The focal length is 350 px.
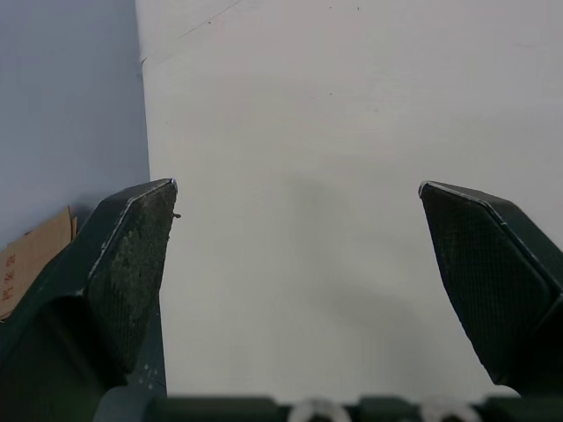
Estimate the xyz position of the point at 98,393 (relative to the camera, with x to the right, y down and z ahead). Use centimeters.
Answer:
(-3.5, 3.5, 6.4)

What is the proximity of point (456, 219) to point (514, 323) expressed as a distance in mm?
27

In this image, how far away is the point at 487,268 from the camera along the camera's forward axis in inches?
2.73

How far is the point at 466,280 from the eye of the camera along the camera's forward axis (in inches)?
3.01

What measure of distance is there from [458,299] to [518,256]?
0.88 inches

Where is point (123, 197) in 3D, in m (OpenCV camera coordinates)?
(-0.034, -0.003, 0.073)

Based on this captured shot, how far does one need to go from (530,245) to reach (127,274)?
75 millimetres

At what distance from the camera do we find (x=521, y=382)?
0.06 m

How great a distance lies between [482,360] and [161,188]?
0.08 m

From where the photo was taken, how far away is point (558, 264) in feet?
0.19

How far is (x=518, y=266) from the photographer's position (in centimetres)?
6.1

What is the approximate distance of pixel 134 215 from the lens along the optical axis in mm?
69

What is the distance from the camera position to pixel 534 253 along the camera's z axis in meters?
0.06

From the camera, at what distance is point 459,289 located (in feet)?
0.26

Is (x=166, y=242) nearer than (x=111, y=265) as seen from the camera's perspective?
No

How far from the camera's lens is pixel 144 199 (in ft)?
0.25

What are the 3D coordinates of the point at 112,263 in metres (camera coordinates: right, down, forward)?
(-0.030, 0.009, 0.060)

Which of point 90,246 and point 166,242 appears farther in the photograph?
point 166,242

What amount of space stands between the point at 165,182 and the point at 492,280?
0.08 metres

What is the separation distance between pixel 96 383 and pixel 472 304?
0.257 ft
